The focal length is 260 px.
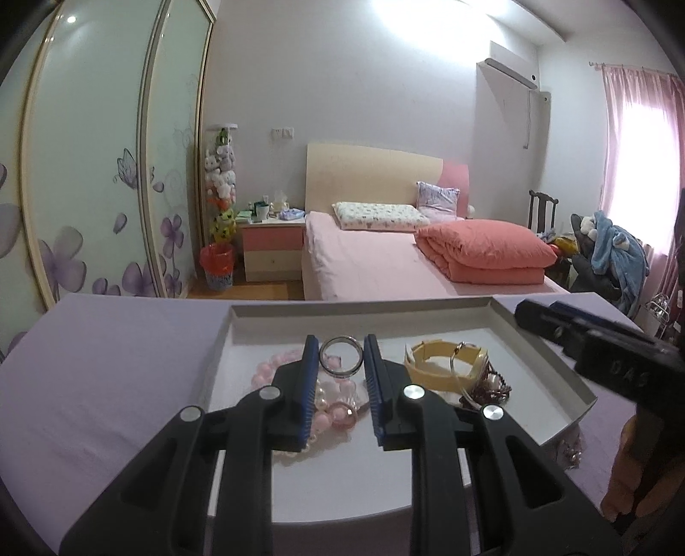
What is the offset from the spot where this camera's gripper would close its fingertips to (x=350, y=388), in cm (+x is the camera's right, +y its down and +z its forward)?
(0.7, 4.7, 5.6)

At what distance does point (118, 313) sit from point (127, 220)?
3.217ft

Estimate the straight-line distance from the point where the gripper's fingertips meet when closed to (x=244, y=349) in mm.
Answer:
139

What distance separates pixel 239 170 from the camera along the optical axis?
1.770 m

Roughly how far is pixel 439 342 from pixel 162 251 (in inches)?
59.47

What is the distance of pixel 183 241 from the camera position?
1552 mm

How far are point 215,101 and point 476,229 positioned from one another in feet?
6.518

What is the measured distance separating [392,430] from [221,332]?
0.191 metres

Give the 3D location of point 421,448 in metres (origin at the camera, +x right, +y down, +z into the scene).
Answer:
(0.021, 0.044, 0.056)

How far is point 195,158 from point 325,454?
2049mm

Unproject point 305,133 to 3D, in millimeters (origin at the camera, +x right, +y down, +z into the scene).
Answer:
(-268, -1094, 1749)

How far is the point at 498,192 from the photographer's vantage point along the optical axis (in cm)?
220.3

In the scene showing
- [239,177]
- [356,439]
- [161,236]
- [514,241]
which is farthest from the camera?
[239,177]

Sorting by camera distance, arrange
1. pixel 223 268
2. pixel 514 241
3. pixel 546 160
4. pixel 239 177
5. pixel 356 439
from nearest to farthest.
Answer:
1. pixel 356 439
2. pixel 514 241
3. pixel 223 268
4. pixel 239 177
5. pixel 546 160

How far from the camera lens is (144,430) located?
0.428 ft

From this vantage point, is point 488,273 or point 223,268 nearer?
point 488,273

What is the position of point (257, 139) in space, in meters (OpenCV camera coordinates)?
(-0.622, -1.045, 1.700)

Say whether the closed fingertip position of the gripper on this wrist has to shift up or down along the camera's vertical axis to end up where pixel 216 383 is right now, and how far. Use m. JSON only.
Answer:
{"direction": "down", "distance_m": 0.048}

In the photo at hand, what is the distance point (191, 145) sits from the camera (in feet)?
4.889

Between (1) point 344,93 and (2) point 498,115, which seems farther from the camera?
(2) point 498,115

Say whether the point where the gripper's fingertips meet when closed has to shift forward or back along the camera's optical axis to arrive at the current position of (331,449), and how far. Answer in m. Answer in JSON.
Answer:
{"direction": "forward", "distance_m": 0.019}

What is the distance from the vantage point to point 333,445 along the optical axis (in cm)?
15.4

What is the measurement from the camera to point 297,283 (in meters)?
1.859

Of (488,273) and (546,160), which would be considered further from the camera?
(546,160)

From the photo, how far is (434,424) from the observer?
0.204 ft

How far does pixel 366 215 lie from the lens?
1.688 m

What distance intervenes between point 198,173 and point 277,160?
617 millimetres
